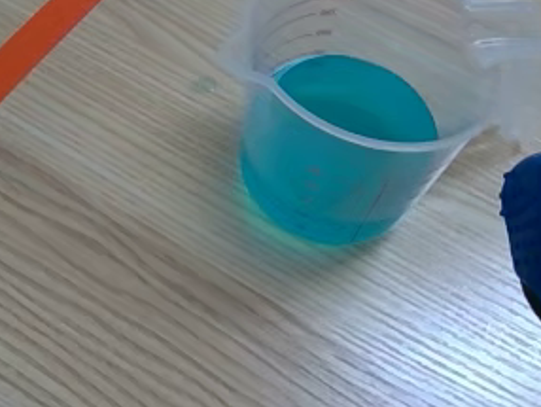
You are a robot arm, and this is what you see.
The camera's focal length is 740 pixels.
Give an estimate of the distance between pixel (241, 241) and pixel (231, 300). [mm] about 26 mm
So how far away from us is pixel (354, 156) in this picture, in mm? about 238 mm
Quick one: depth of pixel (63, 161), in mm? about 315 mm
